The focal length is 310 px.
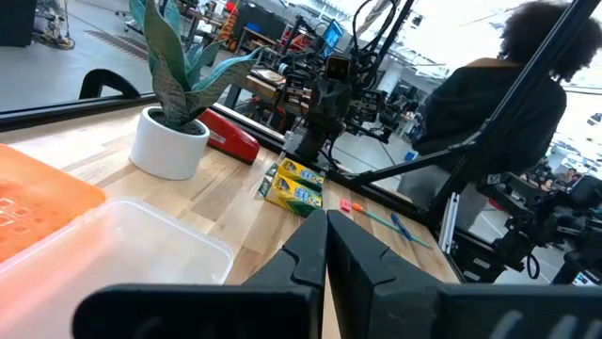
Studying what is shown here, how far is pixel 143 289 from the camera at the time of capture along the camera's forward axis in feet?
0.114

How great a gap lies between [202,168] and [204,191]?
76 mm

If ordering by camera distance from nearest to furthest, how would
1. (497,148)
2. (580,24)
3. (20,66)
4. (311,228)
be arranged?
(311,228)
(580,24)
(497,148)
(20,66)

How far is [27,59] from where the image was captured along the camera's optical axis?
264.7 cm

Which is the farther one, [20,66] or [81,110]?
[20,66]

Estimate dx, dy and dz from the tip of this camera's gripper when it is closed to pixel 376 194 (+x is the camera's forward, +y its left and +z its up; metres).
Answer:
(0.666, -0.177, -0.038)

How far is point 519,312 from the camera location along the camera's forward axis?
0.035 meters

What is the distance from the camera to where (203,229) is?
377 millimetres

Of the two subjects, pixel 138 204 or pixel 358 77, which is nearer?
pixel 138 204

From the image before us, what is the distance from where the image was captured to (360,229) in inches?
3.41

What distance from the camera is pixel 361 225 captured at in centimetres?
60.8

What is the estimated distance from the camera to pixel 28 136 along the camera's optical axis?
1.248ft

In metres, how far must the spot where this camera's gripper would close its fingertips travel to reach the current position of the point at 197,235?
0.240

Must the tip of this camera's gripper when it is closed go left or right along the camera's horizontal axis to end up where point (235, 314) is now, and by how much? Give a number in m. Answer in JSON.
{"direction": "left", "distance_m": 0.018}

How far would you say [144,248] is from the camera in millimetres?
302

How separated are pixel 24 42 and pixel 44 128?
11.685 feet

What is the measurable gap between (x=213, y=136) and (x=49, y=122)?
25.7 cm

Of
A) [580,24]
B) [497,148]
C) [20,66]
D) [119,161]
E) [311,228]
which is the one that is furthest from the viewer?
[20,66]

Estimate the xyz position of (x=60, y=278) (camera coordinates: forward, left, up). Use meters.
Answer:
(0.236, 0.190, -0.083)

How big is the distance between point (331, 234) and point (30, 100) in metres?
2.814

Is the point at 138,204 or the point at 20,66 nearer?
the point at 138,204

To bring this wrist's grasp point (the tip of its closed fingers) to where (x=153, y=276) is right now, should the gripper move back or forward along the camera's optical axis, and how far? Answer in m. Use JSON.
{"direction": "forward", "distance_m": 0.169}

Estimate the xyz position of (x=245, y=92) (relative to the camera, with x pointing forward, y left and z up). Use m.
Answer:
(2.058, 0.391, 0.535)

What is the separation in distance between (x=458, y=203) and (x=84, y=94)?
89.0cm

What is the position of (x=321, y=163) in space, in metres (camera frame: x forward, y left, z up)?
(0.757, -0.045, 0.021)

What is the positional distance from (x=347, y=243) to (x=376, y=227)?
58.2 cm

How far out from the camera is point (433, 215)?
0.777 metres
